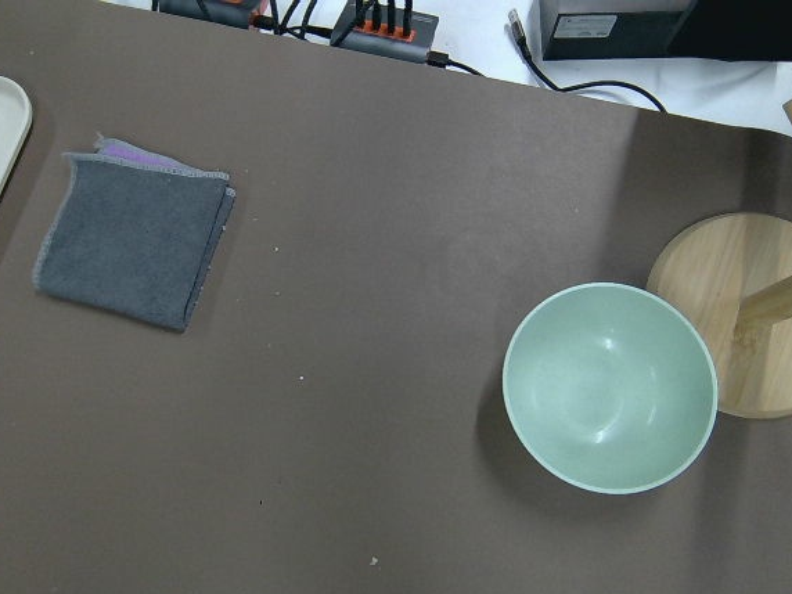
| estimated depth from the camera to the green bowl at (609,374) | 44.6 centimetres. |
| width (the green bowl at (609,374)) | 13.3 centimetres. |
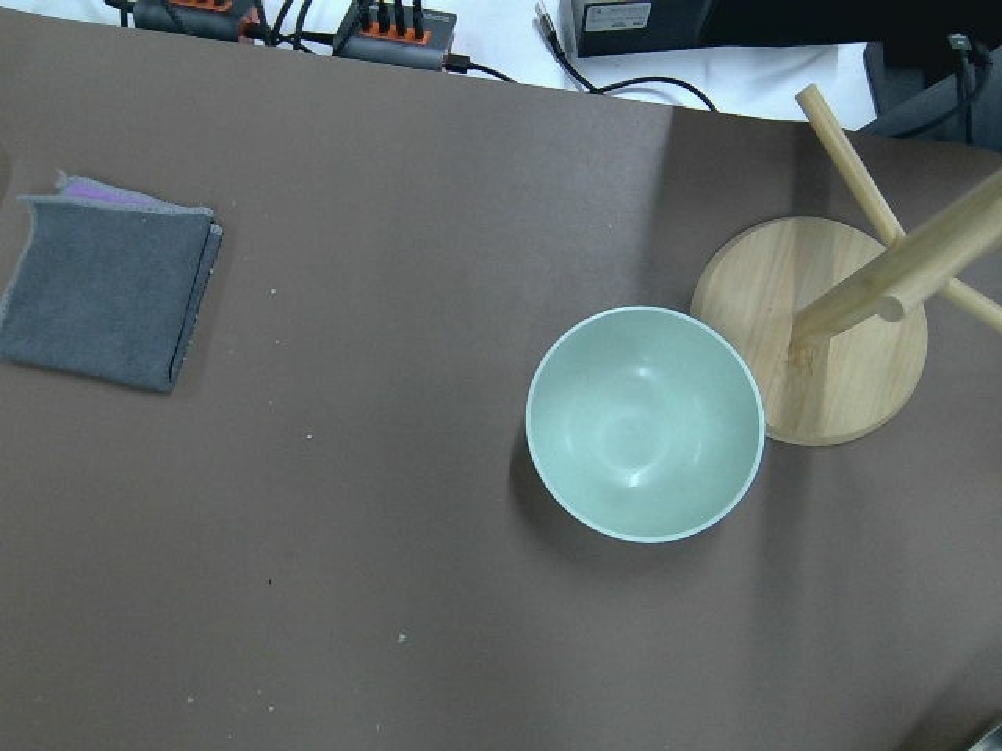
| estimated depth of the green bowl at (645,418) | 45.0 centimetres. |
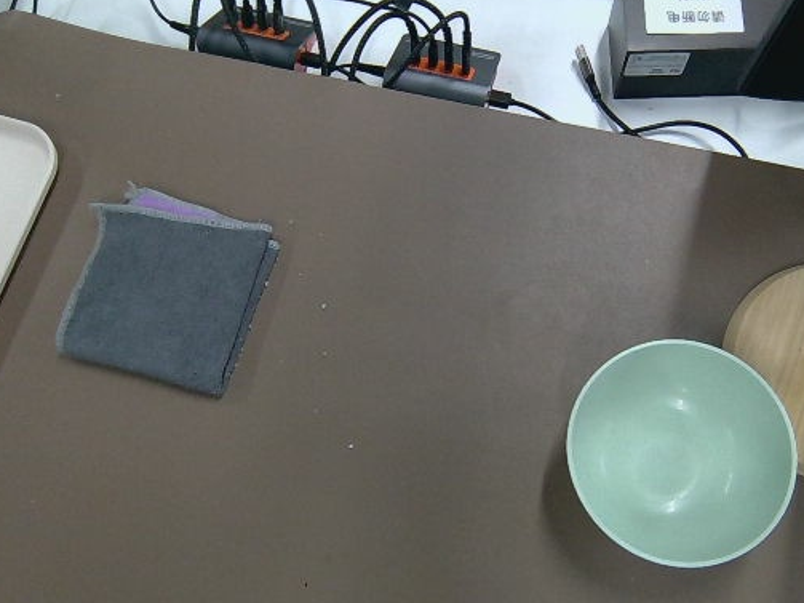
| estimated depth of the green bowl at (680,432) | 47.7 centimetres. |
